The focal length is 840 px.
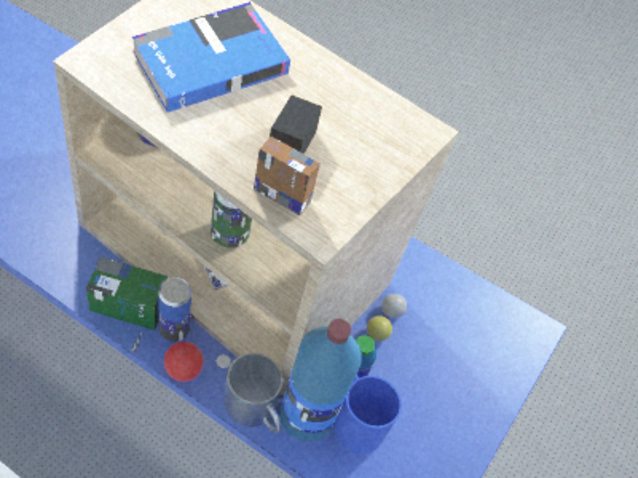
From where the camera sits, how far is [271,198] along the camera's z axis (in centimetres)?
108.8

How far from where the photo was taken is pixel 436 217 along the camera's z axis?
2.420 metres

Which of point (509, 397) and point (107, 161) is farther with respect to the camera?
point (509, 397)

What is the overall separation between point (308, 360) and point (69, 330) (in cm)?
107.5

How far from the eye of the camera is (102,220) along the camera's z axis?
1.508 m

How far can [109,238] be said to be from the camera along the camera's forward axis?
149.0 cm

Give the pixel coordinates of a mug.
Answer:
(370, 408)

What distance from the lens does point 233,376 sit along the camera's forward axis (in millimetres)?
1363

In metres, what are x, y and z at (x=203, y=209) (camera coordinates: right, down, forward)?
(-0.182, -0.046, 1.312)

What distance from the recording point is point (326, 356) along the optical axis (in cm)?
114.9

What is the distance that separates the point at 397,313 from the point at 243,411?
33.6 centimetres

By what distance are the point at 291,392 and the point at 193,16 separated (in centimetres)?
58.6

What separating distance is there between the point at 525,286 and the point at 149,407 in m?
1.047

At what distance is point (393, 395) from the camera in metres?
1.324

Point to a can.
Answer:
(174, 308)

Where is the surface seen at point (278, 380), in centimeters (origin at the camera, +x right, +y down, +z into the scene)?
(-6.5, 22.3, 133.3)

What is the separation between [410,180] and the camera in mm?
1149

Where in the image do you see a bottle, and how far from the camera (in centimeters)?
[319,381], 117.0 centimeters
